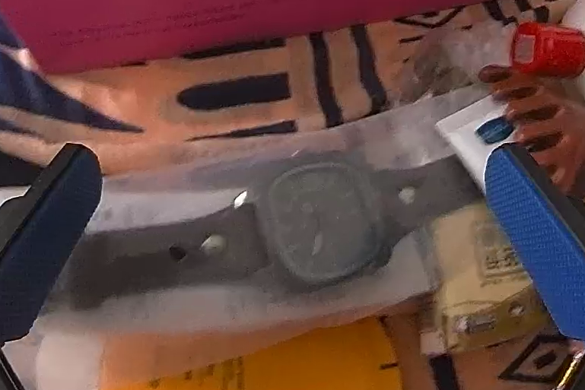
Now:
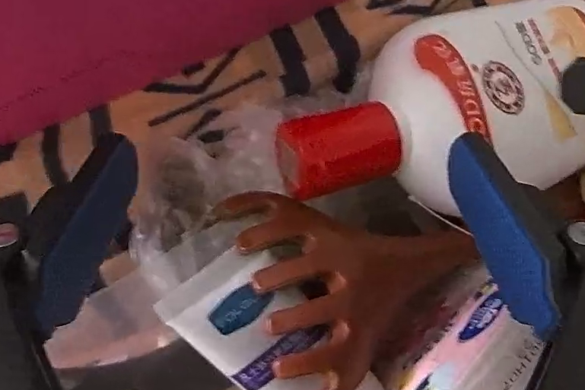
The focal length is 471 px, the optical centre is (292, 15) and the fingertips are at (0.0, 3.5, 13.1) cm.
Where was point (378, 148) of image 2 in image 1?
[578, 47]
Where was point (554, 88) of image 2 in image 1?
out of view
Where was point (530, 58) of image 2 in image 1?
out of view
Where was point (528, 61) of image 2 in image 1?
out of view
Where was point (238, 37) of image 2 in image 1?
out of view
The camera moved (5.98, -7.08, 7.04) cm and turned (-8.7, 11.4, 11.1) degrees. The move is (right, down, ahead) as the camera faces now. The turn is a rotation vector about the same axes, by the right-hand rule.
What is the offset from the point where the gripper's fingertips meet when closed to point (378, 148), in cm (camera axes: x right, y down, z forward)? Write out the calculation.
Same point in image 1: (578, 47)
Lens distortion: noticeable, but triangulation still works here
Corrected for the turn = (578, 47) rotated by (8.7, -11.4, -11.1) degrees = (459, -67)
Disparity in y = -67 - 148 = -215 px
Pixels from centre = -67 - 15 = -82 px
Depth = (focal length * move down - pixels from centre * move ahead) / disparity = (471 * (-7.08) - (-82) * 7.04) / (-215) = (-3334.68 - (-577.28)) / (-215) = -2757.4 / (-215) = 12.8 cm
Right of the camera ~ 2.4 cm
Down from the camera ~ 3.8 cm
Offset = (right, down, depth) - fingertips = (2.4, 3.8, 12.8) - (0.0, 3.5, 13.1) = (2.4, 0.3, -0.3) cm
Would the fingertips close on that exact spot? maybe
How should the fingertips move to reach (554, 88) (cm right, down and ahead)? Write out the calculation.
Same point in image 1: out of view, so can't triangulate
Estimated depth ~ 14.4 cm
Right of the camera ~ 9.1 cm
Down from the camera ~ 2.5 cm
Offset = (right, down, depth) - fingertips = (9.1, 2.5, 14.4) - (0.0, 3.5, 13.1) = (9.1, -1.0, 1.3) cm
Would the fingertips close on that exact spot? no
